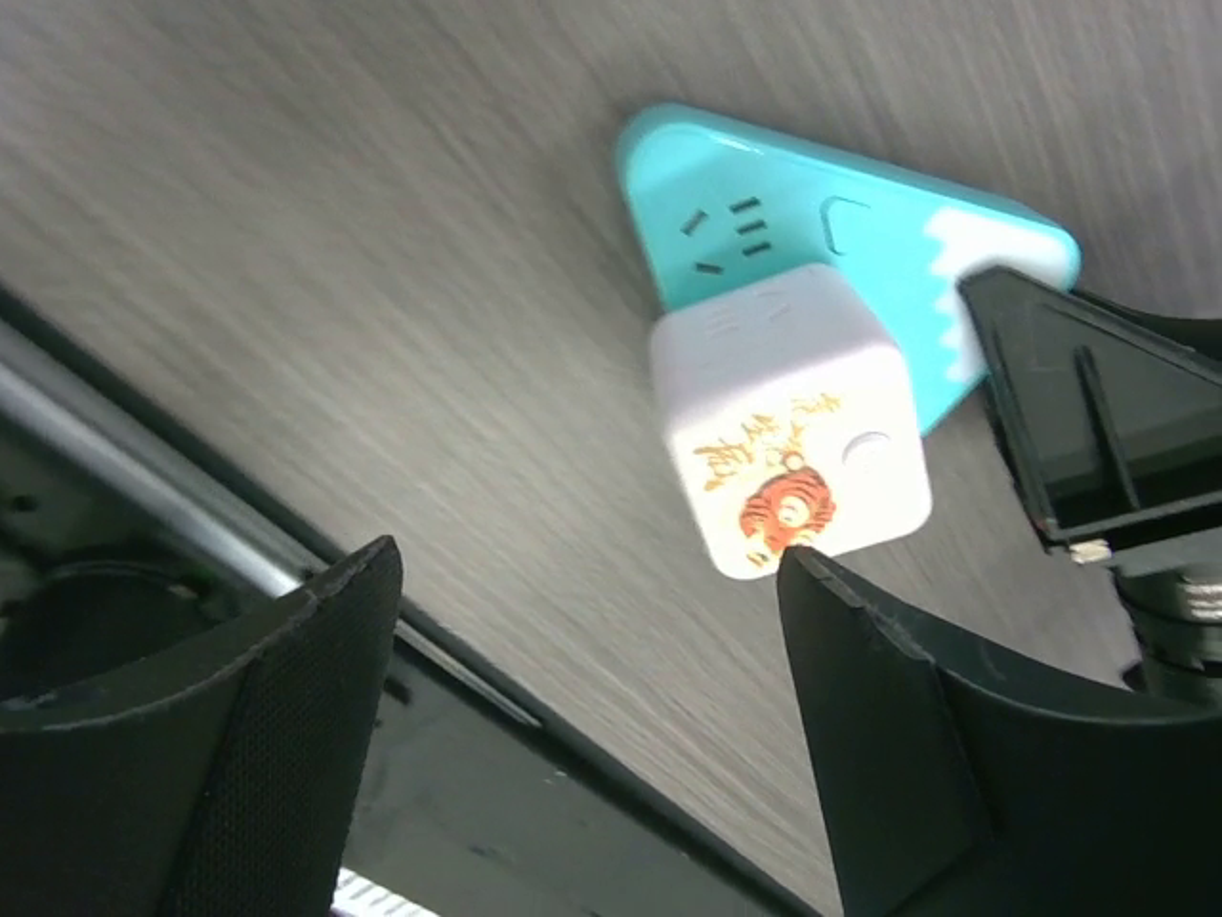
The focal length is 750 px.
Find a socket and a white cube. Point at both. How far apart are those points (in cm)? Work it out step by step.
Socket: pixel (736, 205), depth ~ 19.9 cm
White cube: pixel (783, 390), depth ~ 16.2 cm
Gap in the image plane ~ 5.3 cm
Depth gap = 19.9 - 16.2 = 3.7 cm
Total distance = sqrt(gap in the image plane**2 + depth gap**2) = sqrt(5.3**2 + 3.7**2) = 6.5 cm
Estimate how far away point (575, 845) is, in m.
0.369
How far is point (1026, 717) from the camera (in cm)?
6.5
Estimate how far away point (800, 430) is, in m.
0.166
